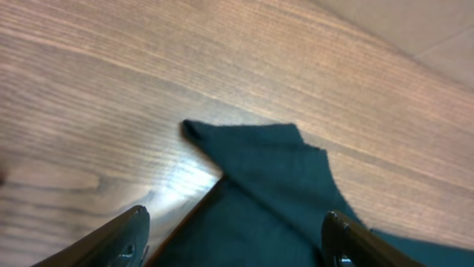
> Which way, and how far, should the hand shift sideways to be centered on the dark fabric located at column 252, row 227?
Best guess: 1.4 cm right.
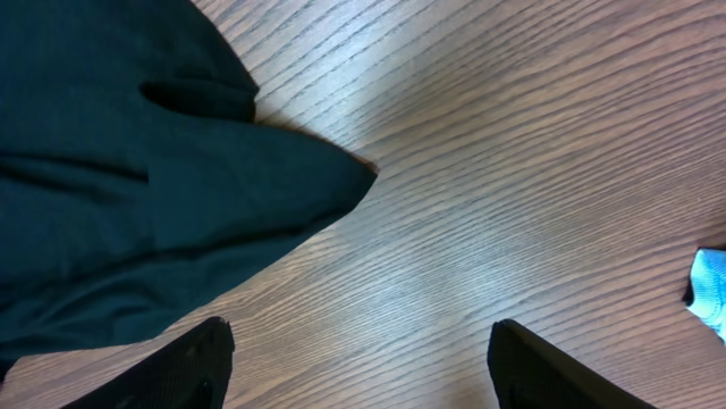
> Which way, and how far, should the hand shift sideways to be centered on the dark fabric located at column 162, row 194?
Best guess: 15.5 cm left.
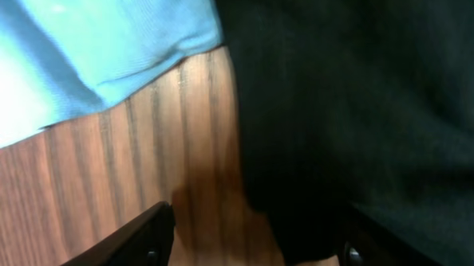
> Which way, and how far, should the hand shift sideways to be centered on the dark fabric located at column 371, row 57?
Best guess: 3.9 cm right.
